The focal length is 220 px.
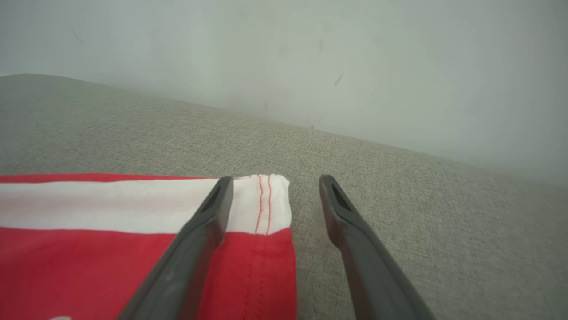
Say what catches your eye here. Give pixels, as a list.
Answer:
- wall [310, 53]

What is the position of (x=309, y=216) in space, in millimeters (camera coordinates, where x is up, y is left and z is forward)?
(-35, -16, 133)

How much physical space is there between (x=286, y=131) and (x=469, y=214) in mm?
159

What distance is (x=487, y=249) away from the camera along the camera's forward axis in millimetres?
134

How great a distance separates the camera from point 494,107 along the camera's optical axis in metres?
0.254

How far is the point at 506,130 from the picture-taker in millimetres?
264

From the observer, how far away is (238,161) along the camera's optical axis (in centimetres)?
16.9

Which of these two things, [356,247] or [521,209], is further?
[521,209]

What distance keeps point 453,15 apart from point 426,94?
3.34 inches

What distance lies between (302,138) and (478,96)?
0.746 ft

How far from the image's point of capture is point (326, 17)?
24.7 centimetres

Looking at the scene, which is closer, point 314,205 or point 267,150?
point 314,205

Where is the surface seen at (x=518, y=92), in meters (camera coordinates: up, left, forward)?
(0.078, -0.273, 0.236)

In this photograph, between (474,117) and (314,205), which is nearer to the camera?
(314,205)

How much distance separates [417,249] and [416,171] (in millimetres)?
78

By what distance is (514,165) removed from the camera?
0.285 metres

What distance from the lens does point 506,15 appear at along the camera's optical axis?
201 mm

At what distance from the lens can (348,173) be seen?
173 mm
